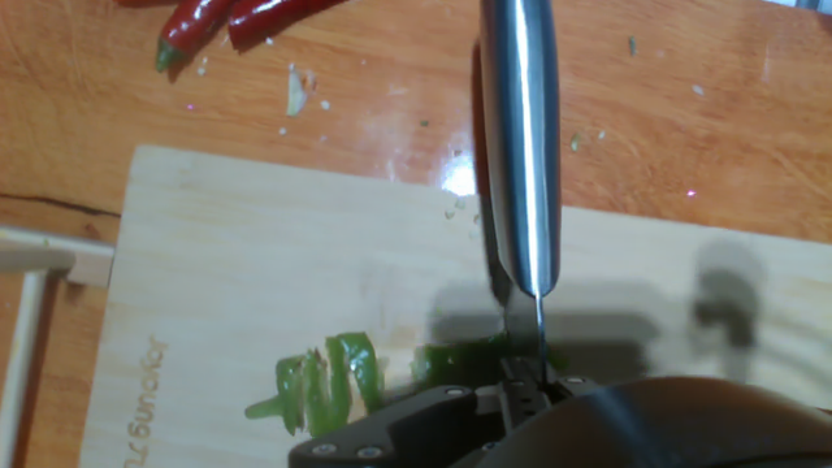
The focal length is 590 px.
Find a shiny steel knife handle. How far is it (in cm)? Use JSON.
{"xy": [518, 51], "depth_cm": 17.5}
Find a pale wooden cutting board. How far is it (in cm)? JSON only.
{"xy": [276, 255], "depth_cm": 26.1}
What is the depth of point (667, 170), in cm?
27.1
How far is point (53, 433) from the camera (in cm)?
28.1
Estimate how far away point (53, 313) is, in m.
0.28
